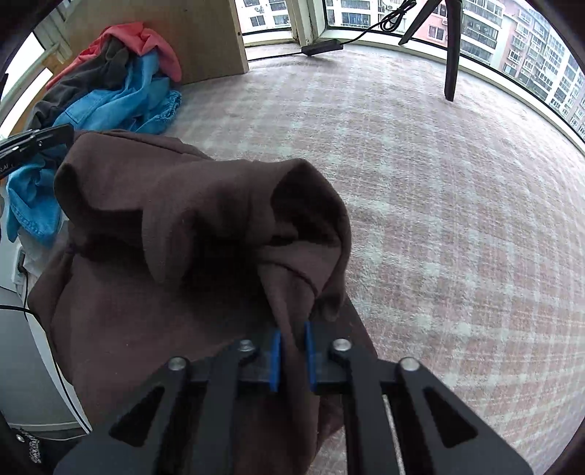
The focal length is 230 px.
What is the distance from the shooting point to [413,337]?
0.461 feet

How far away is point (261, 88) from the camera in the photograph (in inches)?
11.71

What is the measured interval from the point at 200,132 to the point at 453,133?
1.124 ft

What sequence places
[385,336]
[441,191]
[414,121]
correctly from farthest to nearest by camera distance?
[414,121]
[441,191]
[385,336]

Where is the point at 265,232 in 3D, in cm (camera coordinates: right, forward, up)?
(-1.3, 10.9, 0.6)

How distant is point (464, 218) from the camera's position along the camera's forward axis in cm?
16.3

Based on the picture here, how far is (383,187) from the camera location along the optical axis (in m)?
0.191

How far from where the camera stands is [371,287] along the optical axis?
0.531 ft

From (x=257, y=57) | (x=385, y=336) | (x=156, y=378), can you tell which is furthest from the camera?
(x=257, y=57)

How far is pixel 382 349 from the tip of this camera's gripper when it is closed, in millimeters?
77

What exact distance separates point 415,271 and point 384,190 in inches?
3.06

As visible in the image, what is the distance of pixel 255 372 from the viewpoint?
0.224ft

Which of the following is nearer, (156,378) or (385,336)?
(156,378)

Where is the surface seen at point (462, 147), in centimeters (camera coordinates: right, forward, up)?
(20.1, 19.1, 11.4)

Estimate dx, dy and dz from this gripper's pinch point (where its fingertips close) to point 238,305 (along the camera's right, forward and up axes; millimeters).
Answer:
(-35, 7, -2)

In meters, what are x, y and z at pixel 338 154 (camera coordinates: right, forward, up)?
(0.048, 0.215, 0.092)

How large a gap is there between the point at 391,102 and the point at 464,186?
0.149 meters

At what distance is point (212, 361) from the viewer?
0.234 ft

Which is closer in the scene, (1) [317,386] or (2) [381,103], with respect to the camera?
(1) [317,386]

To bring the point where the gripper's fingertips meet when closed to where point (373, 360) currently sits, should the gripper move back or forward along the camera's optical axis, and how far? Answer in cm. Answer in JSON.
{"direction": "back", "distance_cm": 6.1}

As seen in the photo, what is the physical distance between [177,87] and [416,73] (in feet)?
1.410

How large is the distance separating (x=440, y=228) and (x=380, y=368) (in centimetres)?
15.0

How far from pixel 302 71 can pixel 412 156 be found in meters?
0.251

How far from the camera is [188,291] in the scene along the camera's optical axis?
14.2 cm

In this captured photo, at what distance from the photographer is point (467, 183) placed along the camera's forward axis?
174 mm

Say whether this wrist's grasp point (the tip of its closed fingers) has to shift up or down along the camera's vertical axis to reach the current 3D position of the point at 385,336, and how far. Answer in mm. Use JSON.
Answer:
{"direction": "down", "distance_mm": 31}

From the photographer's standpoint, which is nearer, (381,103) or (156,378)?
(156,378)
